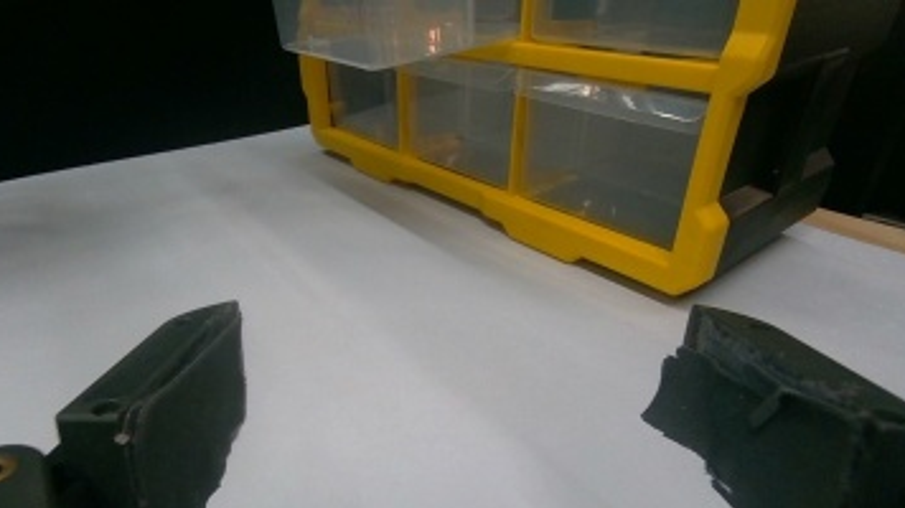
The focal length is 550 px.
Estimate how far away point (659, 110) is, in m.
0.26
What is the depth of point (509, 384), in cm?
24.8
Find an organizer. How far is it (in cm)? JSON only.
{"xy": [624, 130], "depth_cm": 29.2}
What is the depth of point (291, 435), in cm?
22.7
